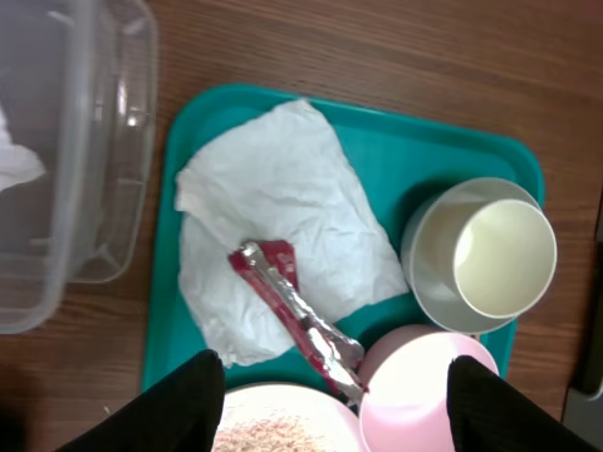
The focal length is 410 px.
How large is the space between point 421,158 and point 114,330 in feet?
0.872

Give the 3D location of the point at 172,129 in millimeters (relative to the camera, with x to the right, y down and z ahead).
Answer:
(-84, -63, 276)

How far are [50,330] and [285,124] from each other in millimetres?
218

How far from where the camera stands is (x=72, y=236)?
0.196 metres

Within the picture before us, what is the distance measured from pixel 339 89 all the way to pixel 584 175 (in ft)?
0.805

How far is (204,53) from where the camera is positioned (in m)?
0.287

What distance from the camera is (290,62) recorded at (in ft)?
0.976

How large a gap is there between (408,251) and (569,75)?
0.224 meters

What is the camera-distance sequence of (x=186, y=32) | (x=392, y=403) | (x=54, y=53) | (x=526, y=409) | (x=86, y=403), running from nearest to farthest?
(x=526, y=409), (x=54, y=53), (x=186, y=32), (x=86, y=403), (x=392, y=403)

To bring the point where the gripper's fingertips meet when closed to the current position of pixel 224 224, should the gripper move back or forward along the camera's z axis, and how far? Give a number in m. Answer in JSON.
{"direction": "forward", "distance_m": 0.198}

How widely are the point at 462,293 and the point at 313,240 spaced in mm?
112

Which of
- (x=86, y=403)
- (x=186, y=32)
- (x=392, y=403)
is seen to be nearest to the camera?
(x=186, y=32)

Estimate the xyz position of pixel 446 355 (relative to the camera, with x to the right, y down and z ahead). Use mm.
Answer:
(122, 110, 333)

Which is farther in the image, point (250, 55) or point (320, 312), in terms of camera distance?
point (320, 312)

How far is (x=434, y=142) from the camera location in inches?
12.63

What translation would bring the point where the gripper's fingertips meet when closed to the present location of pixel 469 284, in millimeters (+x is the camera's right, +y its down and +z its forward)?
(102, 4, 163)

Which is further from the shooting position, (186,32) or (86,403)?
(86,403)

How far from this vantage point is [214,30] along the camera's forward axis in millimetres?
286

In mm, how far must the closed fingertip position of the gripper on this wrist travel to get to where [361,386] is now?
220

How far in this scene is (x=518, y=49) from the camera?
0.324 metres

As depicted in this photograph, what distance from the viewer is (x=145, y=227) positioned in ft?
0.981

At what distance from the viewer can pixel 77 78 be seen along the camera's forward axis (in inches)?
10.35

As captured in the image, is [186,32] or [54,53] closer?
[54,53]

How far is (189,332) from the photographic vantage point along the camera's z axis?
1.028ft

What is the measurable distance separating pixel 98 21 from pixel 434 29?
0.235 meters

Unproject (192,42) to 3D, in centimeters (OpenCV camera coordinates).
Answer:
(-7.3, -12.5, 28.5)

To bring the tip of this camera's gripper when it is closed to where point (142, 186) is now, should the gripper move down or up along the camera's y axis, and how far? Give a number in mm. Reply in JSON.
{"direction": "up", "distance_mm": 61}
